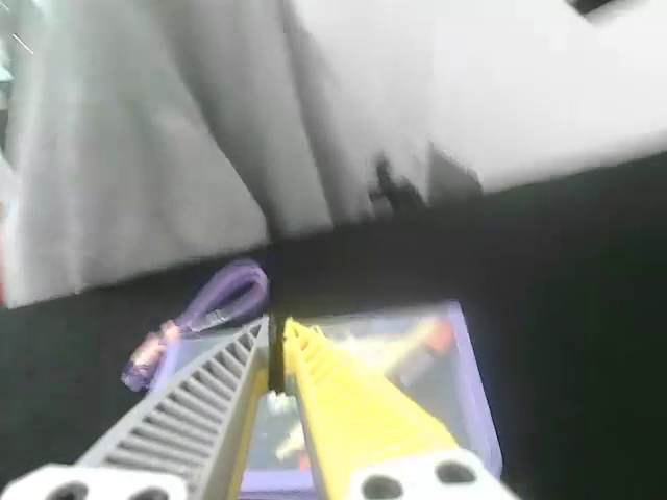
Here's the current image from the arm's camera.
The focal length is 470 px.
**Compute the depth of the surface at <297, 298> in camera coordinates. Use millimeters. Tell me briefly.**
Approximately 424 mm.

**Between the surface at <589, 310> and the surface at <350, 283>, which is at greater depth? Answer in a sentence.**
The more distant is the surface at <350, 283>.

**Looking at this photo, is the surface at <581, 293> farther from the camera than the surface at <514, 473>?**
Yes.

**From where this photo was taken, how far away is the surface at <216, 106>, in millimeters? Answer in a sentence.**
The surface at <216, 106> sits about 484 mm away.

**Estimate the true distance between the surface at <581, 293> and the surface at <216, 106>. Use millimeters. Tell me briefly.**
Around 379 mm, point to point.

